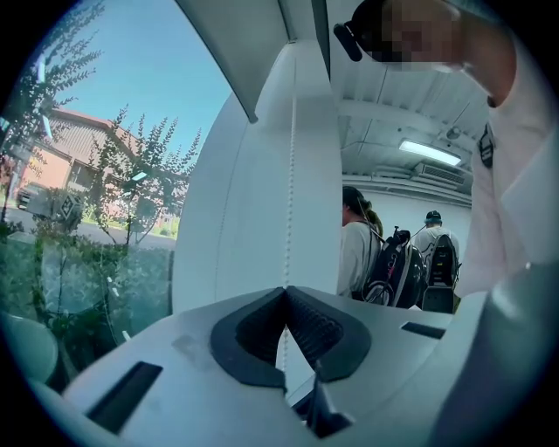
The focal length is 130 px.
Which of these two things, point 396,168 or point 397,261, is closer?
point 397,261

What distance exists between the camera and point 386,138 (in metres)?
1.427

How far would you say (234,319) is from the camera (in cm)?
5.7

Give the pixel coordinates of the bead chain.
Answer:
(291,175)

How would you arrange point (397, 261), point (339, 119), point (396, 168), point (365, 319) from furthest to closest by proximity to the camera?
point (396, 168) > point (339, 119) > point (397, 261) > point (365, 319)

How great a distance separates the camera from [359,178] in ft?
7.117

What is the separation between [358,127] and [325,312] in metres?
2.188

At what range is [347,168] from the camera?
2.363 m

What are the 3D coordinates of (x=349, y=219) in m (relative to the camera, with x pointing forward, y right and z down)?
(0.626, 0.347, -0.024)

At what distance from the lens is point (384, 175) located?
200.6 centimetres

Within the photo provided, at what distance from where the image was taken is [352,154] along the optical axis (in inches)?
77.91

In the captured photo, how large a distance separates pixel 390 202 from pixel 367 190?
578 mm

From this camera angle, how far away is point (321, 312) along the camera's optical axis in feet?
0.209

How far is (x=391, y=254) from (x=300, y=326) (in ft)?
2.014

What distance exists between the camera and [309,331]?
71 millimetres

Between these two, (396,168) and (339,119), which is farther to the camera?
(396,168)

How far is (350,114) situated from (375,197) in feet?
6.108

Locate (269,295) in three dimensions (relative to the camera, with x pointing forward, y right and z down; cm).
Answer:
(8.8, -0.9, 5.2)
